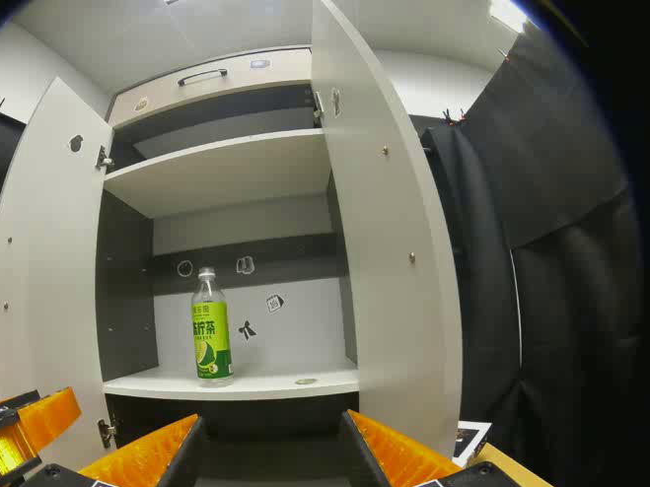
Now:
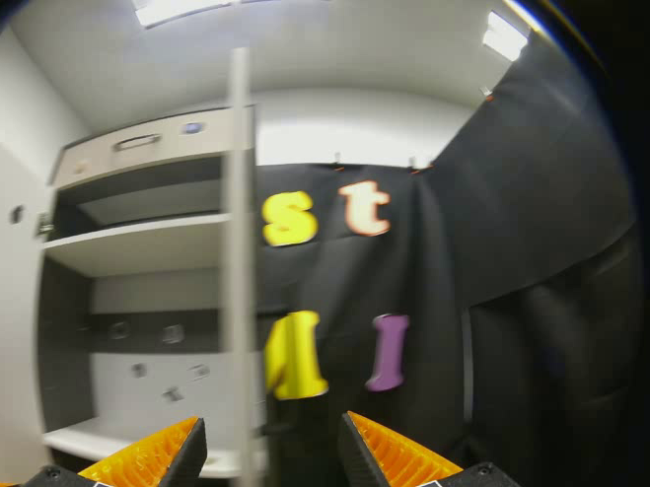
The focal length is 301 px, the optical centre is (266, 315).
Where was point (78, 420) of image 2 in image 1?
[140, 368]
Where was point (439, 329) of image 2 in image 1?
[491, 268]
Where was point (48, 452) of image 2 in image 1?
[107, 401]
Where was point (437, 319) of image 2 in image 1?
[487, 259]
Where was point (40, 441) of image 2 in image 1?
[100, 389]
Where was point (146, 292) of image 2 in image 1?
[212, 226]
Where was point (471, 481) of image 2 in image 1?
on the gripper
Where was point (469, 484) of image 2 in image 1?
on the gripper
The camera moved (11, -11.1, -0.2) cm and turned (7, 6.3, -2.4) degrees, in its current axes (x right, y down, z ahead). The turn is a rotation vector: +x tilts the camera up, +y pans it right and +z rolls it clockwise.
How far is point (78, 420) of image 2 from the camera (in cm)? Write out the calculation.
Same point in image 1: (140, 368)
Lens distortion: too large to triangulate
Depth ~ 64.8 cm
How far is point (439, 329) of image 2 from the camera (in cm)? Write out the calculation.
Same point in image 1: (491, 268)
Lens distortion: too large to triangulate
Depth ~ 91.8 cm
